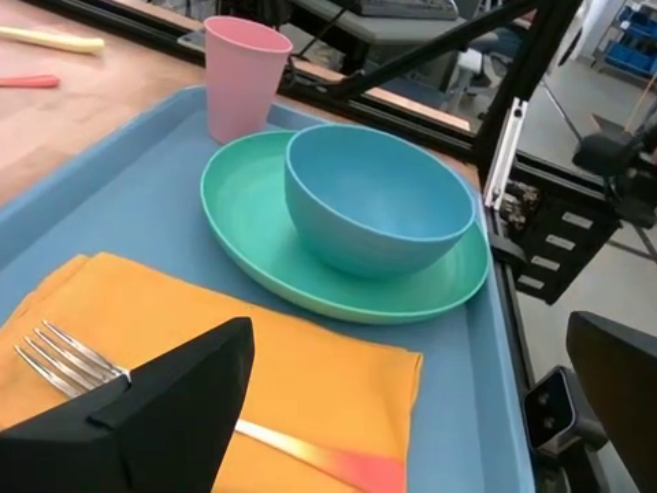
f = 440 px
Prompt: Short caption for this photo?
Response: Robot gripper over a table setting

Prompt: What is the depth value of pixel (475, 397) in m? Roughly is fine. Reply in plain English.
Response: Depth: 0.30 m.

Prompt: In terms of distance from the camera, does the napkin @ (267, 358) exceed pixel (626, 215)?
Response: nope

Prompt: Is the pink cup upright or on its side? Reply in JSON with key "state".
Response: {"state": "upright"}

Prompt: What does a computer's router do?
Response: Directs data between networks

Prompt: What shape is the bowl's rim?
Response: Round

